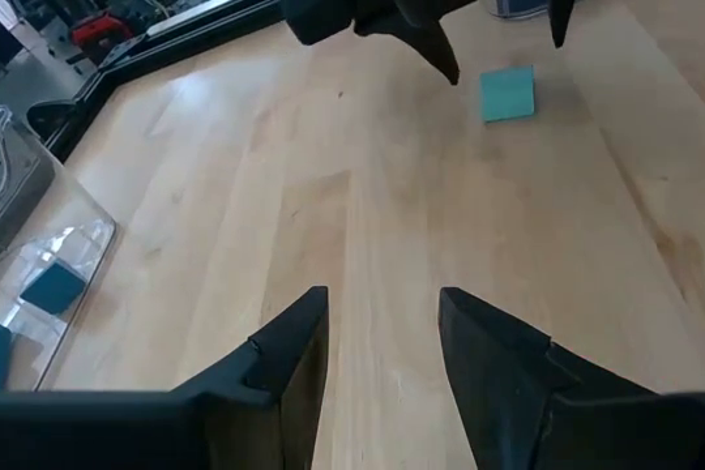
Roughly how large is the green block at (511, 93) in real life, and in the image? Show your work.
Real span ~ 2.8 cm
Opposite edges: (481, 96), (533, 92)
Apparent span = sqrt((533 - 481)**2 + (96 - 92)**2) = 52 px
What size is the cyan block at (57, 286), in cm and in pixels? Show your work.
Real span ~ 3.4 cm
Opposite edges: (39, 307), (73, 269)
Apparent span = sqrt((73 - 39)**2 + (307 - 269)**2) = 51 px
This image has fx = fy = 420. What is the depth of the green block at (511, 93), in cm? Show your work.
Depth = focal length * real span / apparent span = 420 * 2.8 / 52 = 22.6 cm
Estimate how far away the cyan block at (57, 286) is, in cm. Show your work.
Depth = focal length * real span / apparent span = 420 * 3.4 / 51 = 28.0 cm
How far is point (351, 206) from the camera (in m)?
0.25
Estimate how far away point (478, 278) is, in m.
0.19
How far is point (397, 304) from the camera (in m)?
0.20
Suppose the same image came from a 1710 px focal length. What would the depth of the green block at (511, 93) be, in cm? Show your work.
Depth = focal length * real span / apparent span = 1710 * 2.8 / 52 = 92.1 cm
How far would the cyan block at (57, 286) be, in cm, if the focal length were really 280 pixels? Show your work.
Depth = focal length * real span / apparent span = 280 * 3.4 / 51 = 18.7 cm
